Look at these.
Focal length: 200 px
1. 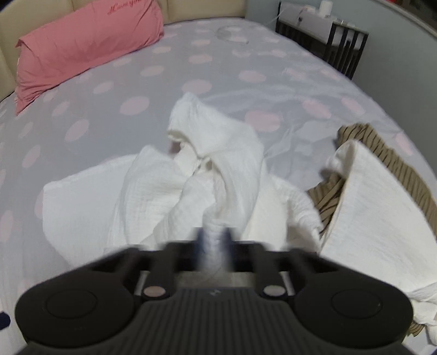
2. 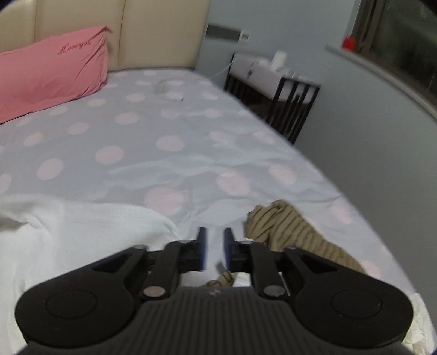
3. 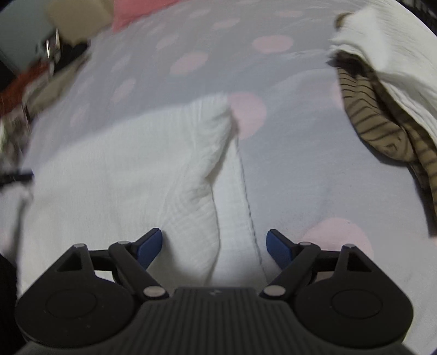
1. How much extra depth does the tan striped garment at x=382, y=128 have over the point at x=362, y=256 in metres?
0.068 m.
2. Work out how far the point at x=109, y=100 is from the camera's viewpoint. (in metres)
About 0.337 m from the camera.
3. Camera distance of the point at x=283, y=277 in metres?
Its depth is about 0.065 m.
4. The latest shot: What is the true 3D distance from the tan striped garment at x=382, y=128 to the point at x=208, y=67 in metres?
That's roughly 0.255 m.
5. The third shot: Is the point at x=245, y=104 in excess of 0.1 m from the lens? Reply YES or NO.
YES
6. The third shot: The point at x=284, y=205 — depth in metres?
It's about 0.162 m away.
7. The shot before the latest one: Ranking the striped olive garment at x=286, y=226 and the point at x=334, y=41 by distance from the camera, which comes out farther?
It's the point at x=334, y=41.
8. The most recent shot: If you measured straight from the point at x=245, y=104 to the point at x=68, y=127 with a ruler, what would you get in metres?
My estimate is 0.405 m.
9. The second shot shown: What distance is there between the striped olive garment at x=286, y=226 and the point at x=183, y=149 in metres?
I get 0.285 m.
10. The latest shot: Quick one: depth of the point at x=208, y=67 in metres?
The point at x=208, y=67 sits about 0.280 m away.
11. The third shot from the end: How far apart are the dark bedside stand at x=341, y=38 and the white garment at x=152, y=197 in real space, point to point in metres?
Roughly 1.235 m.
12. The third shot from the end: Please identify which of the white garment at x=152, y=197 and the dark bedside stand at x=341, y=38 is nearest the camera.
Closer: the white garment
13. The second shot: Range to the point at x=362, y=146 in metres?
It's about 0.948 m away.
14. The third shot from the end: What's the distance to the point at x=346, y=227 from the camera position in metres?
I'd say 0.202 m.
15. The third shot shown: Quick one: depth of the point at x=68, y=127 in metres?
Roughly 0.365 m from the viewpoint.
